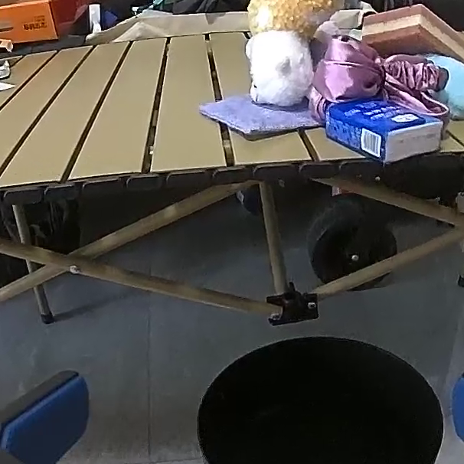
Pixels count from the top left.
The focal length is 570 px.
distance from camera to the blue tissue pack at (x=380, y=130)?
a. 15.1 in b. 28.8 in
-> a
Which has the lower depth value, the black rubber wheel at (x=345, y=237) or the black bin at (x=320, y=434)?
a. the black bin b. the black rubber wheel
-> a
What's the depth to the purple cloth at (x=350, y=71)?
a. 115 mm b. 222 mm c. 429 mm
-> c
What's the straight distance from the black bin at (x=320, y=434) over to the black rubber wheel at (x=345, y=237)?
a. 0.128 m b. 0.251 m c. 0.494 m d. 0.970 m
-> c
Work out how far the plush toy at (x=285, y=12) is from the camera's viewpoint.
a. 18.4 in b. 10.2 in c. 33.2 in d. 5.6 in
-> a
